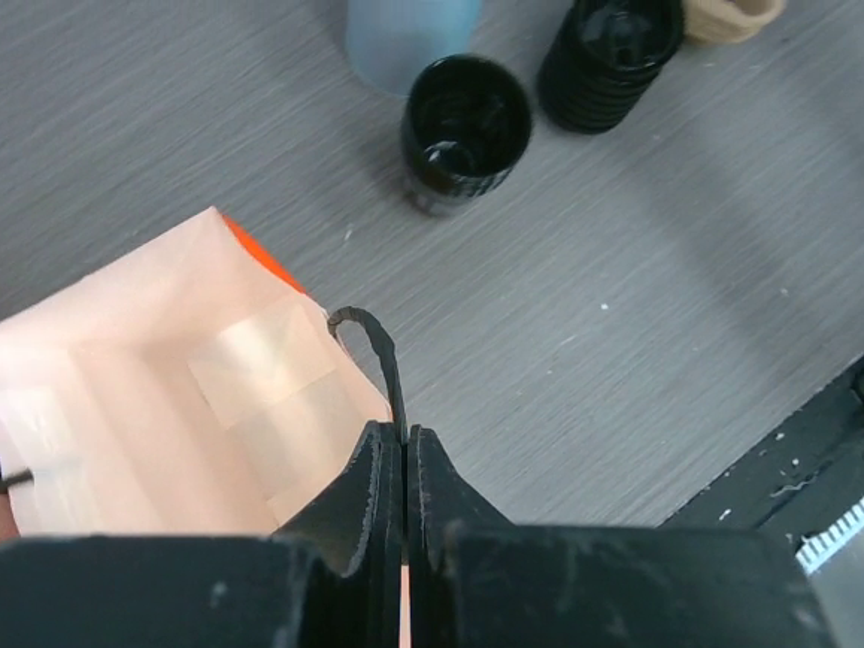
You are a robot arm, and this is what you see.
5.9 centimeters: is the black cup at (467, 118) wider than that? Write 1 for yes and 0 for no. 1
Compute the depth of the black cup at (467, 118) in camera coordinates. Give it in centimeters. 45.0 centimeters
